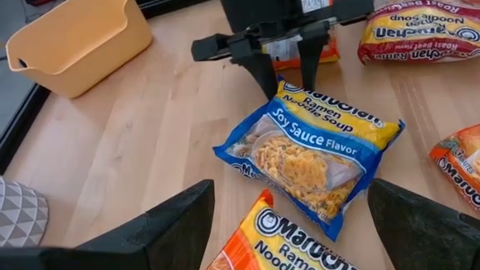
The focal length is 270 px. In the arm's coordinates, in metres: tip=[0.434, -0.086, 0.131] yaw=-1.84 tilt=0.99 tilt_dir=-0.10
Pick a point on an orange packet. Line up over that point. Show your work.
Orange packet: at (308, 261)
Where the gripper would land: (318, 255)
Gap right in the image ≈ -0.008 m
Gap up in the image ≈ -0.003 m
Image right, in the arm's axes = (cos(yaw), sin(yaw)) = (cos(-1.84), sin(-1.84)) = (-0.266, -0.964)
Image up, in the arm's axes = (-sin(yaw), cos(yaw)) = (0.964, -0.266)
Move = gap right × image right + gap up × image up = -0.008 × (-0.266, -0.964) + (-0.003) × (0.964, -0.266) = (-0.001, 0.009) m
Goal = tip + move = (0.434, -0.086) + (-0.001, 0.009) = (0.433, -0.077) m
Length of the move = √((-0.001)² + 0.009²) = 0.009 m
Lined up already (within 0.02 m)? 0.009 < 0.02, so yes
